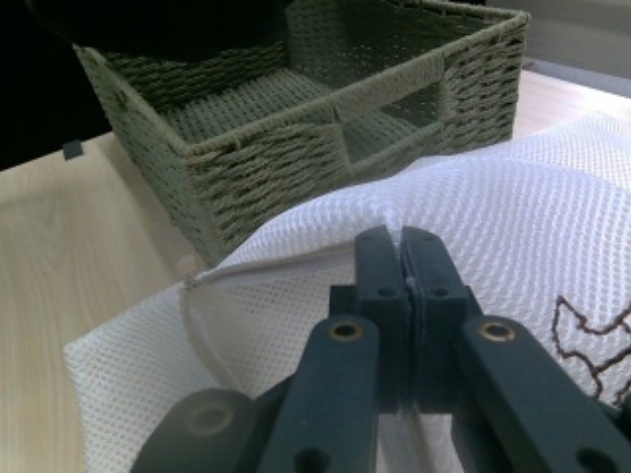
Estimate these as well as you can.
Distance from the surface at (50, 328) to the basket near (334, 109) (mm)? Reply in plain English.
I get 249 mm.
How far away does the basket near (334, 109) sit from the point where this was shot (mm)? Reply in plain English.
Maybe 242 mm.
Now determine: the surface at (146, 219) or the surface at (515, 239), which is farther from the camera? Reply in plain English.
The surface at (146, 219) is further.
